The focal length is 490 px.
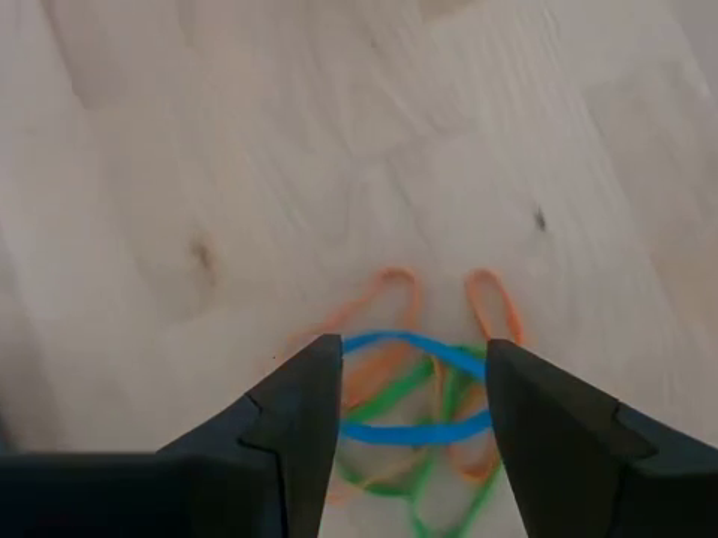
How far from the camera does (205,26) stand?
0.196 m

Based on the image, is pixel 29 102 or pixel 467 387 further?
pixel 29 102

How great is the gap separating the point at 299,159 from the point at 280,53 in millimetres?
44

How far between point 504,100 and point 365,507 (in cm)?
16.3

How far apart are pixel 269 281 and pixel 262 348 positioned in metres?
0.026

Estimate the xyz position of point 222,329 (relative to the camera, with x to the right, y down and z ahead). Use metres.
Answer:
(-0.052, 0.023, 0.185)

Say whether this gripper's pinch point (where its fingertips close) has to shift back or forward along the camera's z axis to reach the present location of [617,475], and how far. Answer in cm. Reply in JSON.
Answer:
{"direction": "back", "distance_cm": 5.0}

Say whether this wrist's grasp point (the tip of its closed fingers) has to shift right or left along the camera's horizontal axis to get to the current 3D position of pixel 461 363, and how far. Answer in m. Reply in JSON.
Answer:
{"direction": "right", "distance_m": 0.024}

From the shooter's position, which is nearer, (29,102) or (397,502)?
(397,502)

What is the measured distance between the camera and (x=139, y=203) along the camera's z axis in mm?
191

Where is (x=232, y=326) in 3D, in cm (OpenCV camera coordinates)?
(-4.8, 2.2, 18.5)

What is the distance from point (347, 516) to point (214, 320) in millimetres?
88

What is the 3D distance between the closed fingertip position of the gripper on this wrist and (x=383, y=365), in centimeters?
7.4

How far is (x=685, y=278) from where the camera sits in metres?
0.179

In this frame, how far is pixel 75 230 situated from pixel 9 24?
3.57 inches

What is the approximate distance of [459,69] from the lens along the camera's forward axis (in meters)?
0.190

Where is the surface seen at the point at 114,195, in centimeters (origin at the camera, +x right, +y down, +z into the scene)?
(-9.6, -2.9, 19.2)

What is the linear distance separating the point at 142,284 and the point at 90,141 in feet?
0.202

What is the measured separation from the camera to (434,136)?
0.617ft

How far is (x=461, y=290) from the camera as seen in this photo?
182 mm

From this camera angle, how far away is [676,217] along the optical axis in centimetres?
18.1

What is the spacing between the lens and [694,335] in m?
0.177

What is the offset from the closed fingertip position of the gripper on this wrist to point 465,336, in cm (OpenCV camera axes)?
(2.7, 0.6, 7.2)

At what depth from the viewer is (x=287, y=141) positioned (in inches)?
7.51
